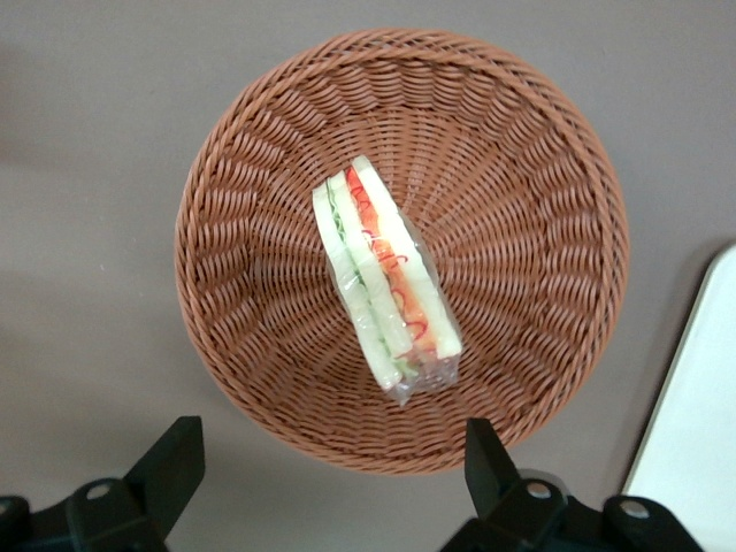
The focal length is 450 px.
Horizontally, relative to the sandwich, is the basket at (243, 220) left or right in the picture? left
Hey, if I want the gripper to keep clear of the sandwich, should it head down or up in the picture? down
Gripper should back off from the basket at (243, 220). Down or up in the image? down
